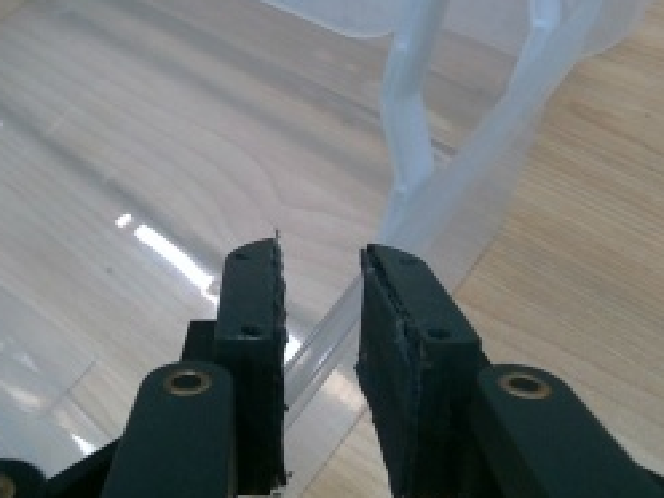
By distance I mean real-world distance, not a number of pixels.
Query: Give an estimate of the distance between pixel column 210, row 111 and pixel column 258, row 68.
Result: Measured point to point, pixel column 210, row 111 and pixel column 258, row 68 are 3 centimeters apart.
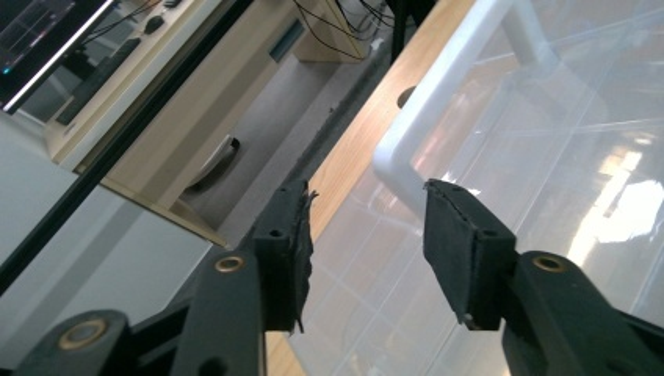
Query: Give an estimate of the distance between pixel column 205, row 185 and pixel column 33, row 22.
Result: Measured point to point, pixel column 205, row 185 and pixel column 33, row 22 are 97 centimeters apart.
